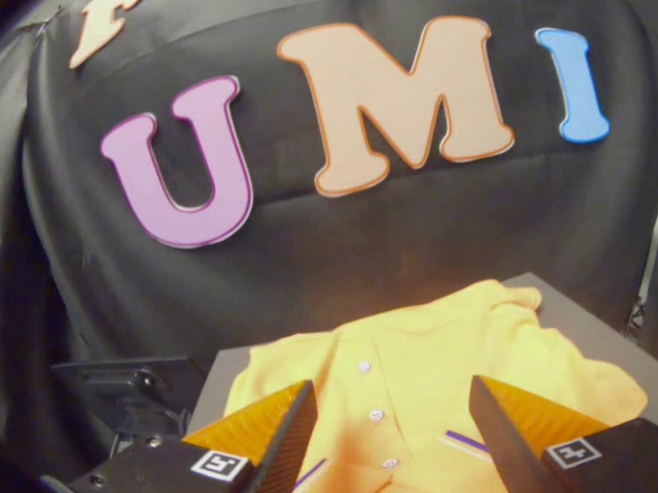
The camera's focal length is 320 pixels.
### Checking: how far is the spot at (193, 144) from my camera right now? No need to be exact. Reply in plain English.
Roughly 17 in.

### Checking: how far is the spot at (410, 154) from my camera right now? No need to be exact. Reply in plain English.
Roughly 17 in.

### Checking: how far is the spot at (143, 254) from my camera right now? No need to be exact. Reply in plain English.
Roughly 21 in.

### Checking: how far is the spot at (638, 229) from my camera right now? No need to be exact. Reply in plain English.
Roughly 18 in.

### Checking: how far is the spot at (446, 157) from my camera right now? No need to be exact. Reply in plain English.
Roughly 17 in.

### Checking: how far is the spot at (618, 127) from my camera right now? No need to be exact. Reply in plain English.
Roughly 15 in.

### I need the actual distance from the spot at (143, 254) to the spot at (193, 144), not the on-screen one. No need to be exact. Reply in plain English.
Somewhere around 10 in.

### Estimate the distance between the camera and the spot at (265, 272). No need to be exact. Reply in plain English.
21 in from the camera.

